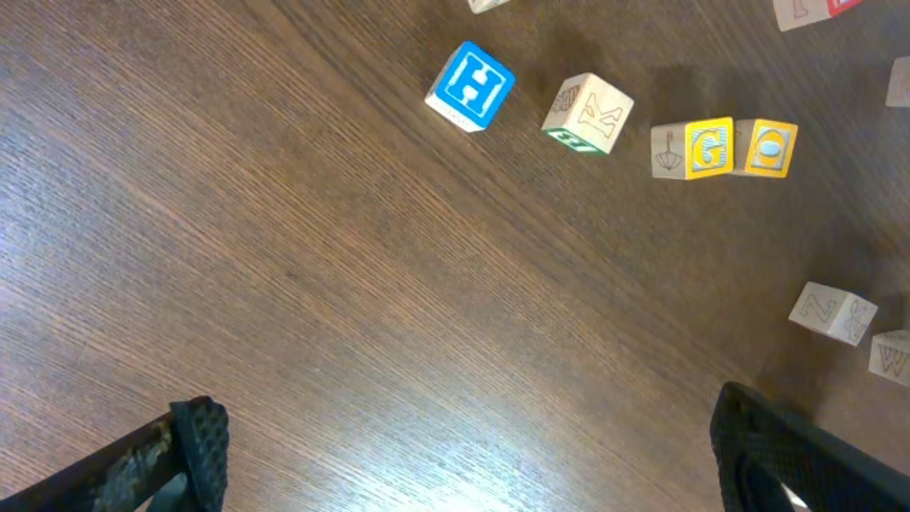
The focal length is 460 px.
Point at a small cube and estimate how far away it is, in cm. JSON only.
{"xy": [832, 312], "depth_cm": 30.1}
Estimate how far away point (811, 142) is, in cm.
30.3
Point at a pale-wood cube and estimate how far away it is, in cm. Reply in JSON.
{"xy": [889, 357], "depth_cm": 34.1}
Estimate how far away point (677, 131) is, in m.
0.252
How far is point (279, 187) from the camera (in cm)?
23.5
